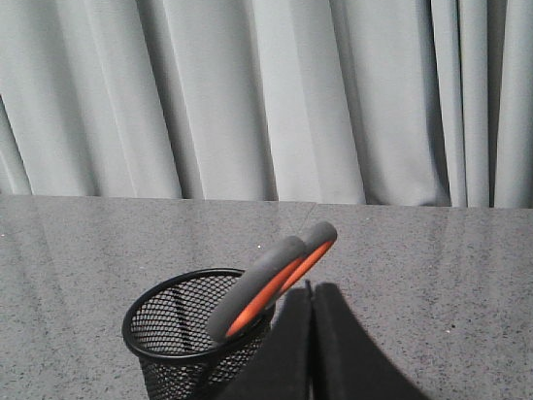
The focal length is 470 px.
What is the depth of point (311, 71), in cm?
59.3
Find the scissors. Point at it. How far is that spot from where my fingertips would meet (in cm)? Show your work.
Where the fingertips would meet: pixel (317, 321), depth ≈ 11.7 cm
Scissors: pixel (285, 261), depth ≈ 19.9 cm
Ahead = object depth - fingertip depth = 19.9 - 11.7 = 8.2 cm
Right of the fingertips ≈ -1.3 cm
Down from the fingertips ≈ -0.3 cm
Straight-line distance = sqrt(ahead^2 + right^2 + down^2) = sqrt(8.2^2 + (-1.3)^2 + (-0.3)^2) = 8.3 cm
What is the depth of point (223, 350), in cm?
25.0
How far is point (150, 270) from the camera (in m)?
0.526
